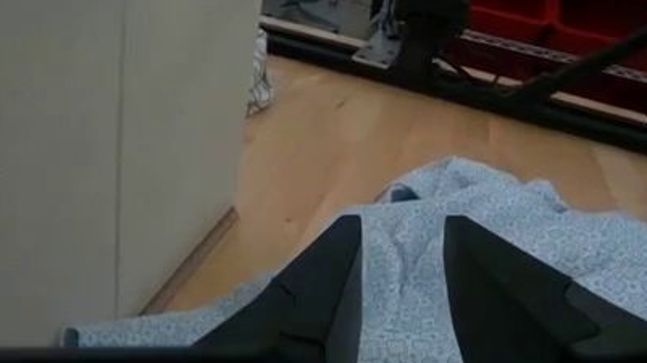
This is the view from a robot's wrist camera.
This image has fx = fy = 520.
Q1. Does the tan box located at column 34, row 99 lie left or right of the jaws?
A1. Going by the photo, left.

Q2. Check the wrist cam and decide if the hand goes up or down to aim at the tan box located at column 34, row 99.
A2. That's a move up.

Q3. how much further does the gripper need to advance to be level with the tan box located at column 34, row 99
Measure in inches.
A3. Approx. 2.5 inches.

